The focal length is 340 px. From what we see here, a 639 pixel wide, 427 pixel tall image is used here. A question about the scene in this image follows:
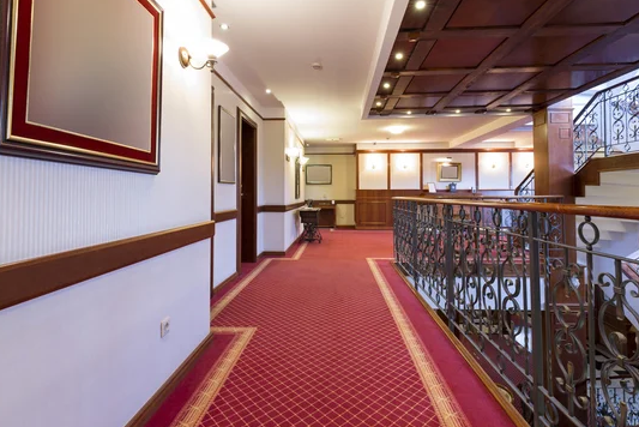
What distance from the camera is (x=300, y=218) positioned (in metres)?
8.33

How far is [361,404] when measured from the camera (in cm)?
180

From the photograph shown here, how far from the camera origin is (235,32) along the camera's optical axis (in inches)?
136

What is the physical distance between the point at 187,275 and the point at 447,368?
1781 mm

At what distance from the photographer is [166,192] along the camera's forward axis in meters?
1.93

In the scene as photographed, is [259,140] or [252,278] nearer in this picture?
[252,278]

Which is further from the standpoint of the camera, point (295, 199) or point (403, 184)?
point (403, 184)

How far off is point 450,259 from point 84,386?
2.63 m

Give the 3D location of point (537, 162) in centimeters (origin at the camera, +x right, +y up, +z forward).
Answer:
(406, 95, 622)

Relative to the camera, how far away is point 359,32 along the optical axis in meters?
3.42

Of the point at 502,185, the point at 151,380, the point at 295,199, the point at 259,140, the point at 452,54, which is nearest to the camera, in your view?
the point at 151,380

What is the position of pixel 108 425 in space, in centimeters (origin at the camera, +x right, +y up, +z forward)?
(-88, -88, 141)

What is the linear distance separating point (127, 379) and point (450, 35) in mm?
3826

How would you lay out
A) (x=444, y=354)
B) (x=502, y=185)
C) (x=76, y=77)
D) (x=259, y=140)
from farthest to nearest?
(x=502, y=185)
(x=259, y=140)
(x=444, y=354)
(x=76, y=77)

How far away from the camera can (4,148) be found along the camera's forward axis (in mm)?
965

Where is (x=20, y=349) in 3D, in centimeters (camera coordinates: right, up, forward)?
(-91, -41, 104)

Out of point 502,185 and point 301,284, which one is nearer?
point 301,284

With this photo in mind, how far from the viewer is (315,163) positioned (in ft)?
38.4

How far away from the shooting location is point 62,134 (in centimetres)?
117

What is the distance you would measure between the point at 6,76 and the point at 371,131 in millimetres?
8327

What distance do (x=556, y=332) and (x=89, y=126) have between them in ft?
6.90

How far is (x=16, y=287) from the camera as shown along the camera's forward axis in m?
0.98

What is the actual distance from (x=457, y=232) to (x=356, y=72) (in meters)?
2.68
